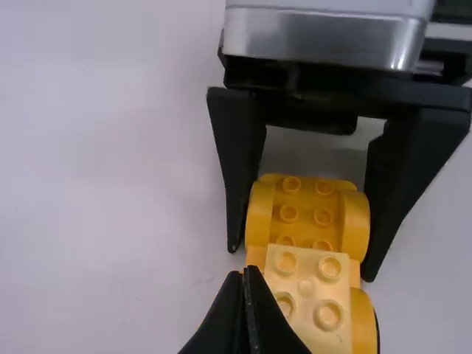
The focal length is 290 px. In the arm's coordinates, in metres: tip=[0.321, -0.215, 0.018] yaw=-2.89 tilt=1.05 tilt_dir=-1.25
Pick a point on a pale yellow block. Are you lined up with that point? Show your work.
Pale yellow block: at (310, 291)
Spot straight below the gripper: (258, 311)
Gap right in the picture ≈ 0.023 m
Gap up in the picture ≈ -0.001 m
Picture right, in the arm's axes = (cos(yaw), sin(yaw)) = (cos(-2.89), sin(-2.89)) = (-0.969, -0.249)
Picture up, in the arm's axes = (-sin(yaw), cos(yaw)) = (0.249, -0.969)
Move = gap right × picture right + gap up × picture up = 0.023 × (-0.969, -0.249) + (-0.001) × (0.249, -0.969) = (-0.023, -0.005) m
Goal = tip + move = (0.321, -0.215) + (-0.023, -0.005) = (0.298, -0.220) m
Length of the move = √((-0.023)² + (-0.005)²) = 0.024 m
Lined up (within 0.02 m)? 0.024 ≥ 0.02, so no
